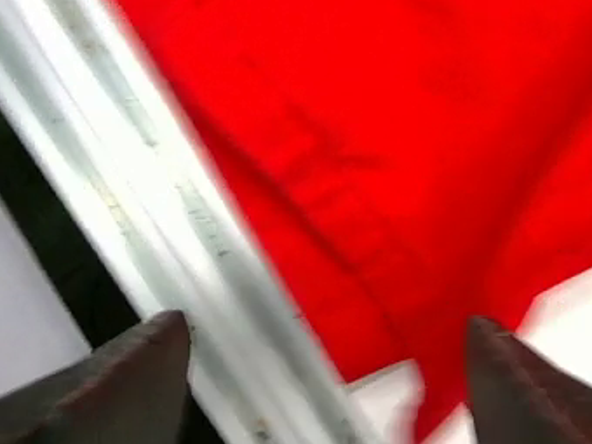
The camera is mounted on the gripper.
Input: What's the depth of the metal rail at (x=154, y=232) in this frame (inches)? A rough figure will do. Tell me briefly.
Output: Measured from the camera, the metal rail at (x=154, y=232) is 10 in away.
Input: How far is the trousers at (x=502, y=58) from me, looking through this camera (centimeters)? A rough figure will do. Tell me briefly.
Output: The trousers at (x=502, y=58) lies at roughly 20 cm from the camera.
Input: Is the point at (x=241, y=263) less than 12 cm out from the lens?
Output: No.
